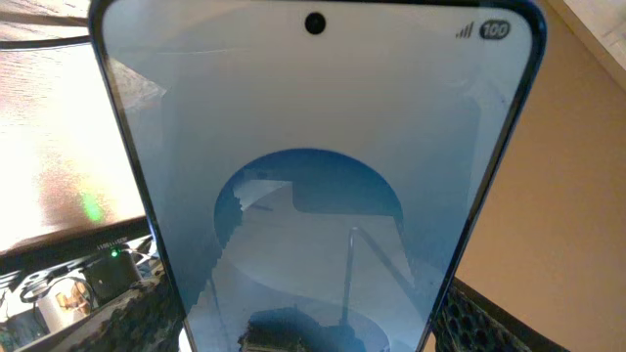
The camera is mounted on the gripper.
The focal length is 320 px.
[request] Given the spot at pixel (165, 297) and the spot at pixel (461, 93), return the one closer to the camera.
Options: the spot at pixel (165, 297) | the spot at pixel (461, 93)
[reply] the spot at pixel (461, 93)
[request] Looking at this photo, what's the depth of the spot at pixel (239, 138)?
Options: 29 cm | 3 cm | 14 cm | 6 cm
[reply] 6 cm
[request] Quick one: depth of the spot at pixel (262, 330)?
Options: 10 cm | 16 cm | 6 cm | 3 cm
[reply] 10 cm
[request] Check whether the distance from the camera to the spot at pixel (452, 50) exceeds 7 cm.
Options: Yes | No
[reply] No
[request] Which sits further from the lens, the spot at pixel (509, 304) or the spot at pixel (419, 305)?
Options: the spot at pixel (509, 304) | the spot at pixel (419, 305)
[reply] the spot at pixel (509, 304)
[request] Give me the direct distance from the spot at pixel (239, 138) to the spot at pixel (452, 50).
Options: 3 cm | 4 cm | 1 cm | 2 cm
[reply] 4 cm
